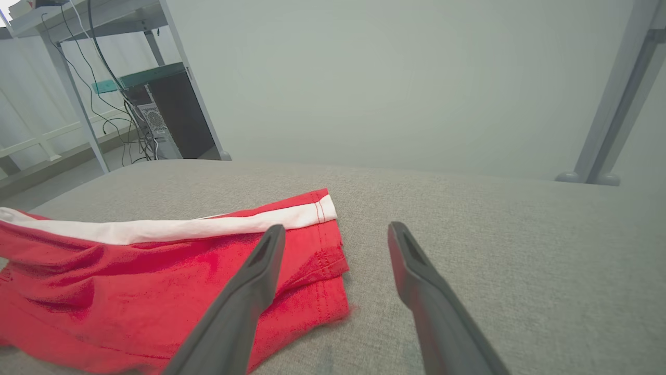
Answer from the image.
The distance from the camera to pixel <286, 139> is 761 millimeters.
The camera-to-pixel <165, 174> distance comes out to 428 millimeters.
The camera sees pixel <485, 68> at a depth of 479 millimeters.
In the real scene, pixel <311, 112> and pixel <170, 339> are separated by 627 millimeters, point to point.
